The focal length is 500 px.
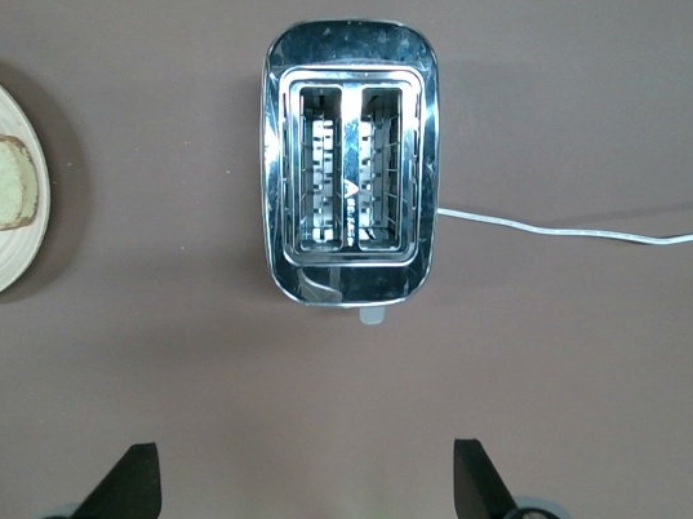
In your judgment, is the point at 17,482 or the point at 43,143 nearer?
the point at 43,143

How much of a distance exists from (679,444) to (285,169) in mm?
670

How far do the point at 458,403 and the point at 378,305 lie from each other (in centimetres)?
28.2

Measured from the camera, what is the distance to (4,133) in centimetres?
55.7

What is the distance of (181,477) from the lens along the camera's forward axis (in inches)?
26.27

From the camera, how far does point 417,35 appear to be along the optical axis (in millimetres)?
421

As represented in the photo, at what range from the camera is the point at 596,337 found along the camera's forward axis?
660 millimetres

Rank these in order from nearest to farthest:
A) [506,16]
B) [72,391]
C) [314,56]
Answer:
[314,56] → [506,16] → [72,391]

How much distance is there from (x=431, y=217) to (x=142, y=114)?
0.372 m

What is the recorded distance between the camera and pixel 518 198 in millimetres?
624

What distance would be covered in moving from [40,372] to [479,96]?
653 millimetres

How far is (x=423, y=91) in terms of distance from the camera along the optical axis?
0.427 meters

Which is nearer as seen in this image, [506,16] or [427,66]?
[427,66]

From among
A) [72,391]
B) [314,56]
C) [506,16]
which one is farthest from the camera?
[72,391]

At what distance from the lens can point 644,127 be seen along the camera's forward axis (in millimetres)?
616

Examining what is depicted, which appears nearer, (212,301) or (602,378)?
(212,301)

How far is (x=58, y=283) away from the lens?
617 millimetres

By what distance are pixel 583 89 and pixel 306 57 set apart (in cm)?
37.3

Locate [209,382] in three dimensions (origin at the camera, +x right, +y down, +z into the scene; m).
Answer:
(-0.179, 0.161, 0.647)

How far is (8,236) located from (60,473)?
0.326 metres

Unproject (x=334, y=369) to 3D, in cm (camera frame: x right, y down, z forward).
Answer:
(-1.6, 14.5, 65.2)

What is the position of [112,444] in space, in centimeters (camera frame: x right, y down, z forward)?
(-31.3, 24.8, 65.6)

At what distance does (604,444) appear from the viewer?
0.688 meters
